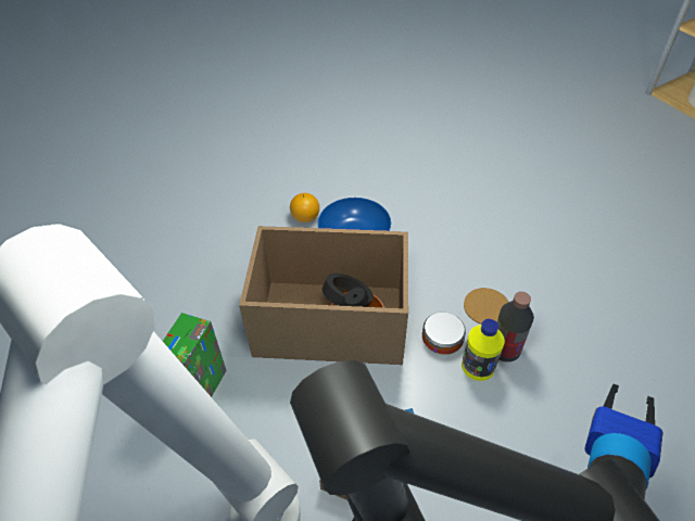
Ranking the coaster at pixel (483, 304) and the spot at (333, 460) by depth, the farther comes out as the coaster at pixel (483, 304).
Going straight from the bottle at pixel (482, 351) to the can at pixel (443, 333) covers 0.1 m.
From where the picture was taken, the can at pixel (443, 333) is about 1.2 m away.
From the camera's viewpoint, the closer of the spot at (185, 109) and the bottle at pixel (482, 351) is the bottle at pixel (482, 351).
